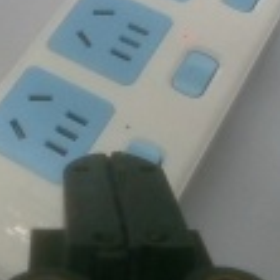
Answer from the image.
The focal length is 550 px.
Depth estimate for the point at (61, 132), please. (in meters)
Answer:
Maybe 0.174 m.
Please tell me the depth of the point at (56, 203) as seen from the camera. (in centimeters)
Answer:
Around 16.3 cm.
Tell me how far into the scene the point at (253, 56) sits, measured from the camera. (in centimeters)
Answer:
19.6 cm.
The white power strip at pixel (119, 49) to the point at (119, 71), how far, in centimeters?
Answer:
Best guess: 0.9 cm.
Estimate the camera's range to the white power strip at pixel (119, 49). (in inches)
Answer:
7.5 in, roughly.
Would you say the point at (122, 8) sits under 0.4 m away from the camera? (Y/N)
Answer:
Y
